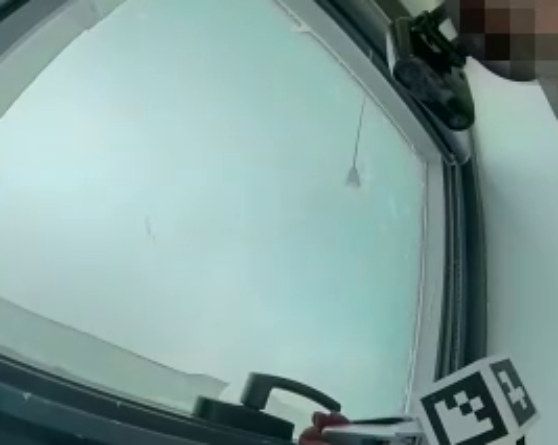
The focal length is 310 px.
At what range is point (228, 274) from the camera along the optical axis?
34.5cm

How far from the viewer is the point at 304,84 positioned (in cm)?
57.8

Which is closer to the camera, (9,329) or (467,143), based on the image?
(9,329)

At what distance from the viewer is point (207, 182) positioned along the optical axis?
1.211ft

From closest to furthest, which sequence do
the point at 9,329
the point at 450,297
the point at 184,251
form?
the point at 9,329, the point at 184,251, the point at 450,297

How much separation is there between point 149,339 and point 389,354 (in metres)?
0.421

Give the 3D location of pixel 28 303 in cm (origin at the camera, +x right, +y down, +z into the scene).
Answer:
(-20.5, 5.6, 20.8)

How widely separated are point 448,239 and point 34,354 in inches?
29.85

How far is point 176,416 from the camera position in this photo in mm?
205

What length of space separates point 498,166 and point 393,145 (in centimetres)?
31.1

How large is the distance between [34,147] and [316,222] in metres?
0.363

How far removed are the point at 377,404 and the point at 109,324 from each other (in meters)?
0.432

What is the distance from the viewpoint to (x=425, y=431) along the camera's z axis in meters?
0.196

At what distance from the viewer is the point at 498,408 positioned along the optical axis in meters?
0.177

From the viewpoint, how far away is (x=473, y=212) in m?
0.723

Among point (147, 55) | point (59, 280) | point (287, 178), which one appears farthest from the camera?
point (287, 178)

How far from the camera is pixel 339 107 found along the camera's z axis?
0.633 m

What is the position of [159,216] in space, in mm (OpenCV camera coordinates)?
(-121, -10, 315)

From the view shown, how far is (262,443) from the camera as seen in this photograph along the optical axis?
0.766 ft

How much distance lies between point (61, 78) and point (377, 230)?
20.74 inches

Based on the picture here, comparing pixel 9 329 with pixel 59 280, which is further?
pixel 59 280

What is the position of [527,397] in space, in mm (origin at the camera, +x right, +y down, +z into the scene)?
(209, 128, 198)

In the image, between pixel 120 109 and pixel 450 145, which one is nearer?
pixel 120 109
